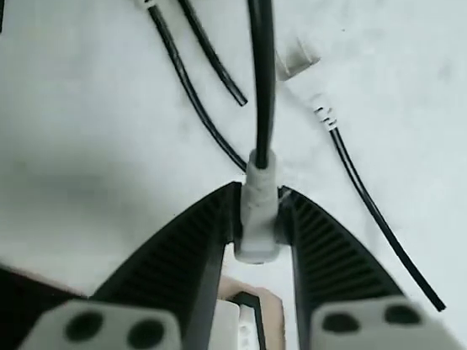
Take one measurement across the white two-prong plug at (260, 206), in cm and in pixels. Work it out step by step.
Real size ~ 1.2 cm
Endpoints: (241, 205), (278, 208)
Apparent size = sqrt((278 - 241)**2 + (208 - 205)**2) = 37 px
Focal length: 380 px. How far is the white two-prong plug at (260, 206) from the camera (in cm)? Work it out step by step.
Distance = focal length * real size / apparent size = 380 * 1.2 / 37 = 12.3 cm
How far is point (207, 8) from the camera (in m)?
0.20
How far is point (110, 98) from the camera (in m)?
0.21
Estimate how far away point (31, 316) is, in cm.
24.7
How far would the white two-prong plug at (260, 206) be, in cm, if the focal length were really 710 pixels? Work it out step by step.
Distance = focal length * real size / apparent size = 710 * 1.2 / 37 = 23.0 cm
